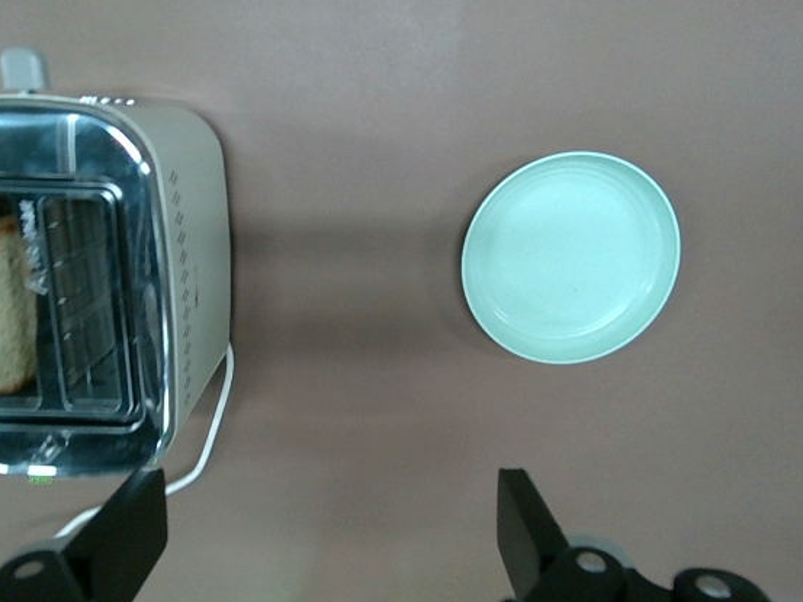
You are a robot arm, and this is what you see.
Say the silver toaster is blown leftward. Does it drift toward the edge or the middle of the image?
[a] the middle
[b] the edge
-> b
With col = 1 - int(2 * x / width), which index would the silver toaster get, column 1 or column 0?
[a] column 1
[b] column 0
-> a
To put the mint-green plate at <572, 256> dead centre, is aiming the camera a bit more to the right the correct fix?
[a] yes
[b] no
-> a
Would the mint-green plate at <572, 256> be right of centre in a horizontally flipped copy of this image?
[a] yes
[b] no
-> b
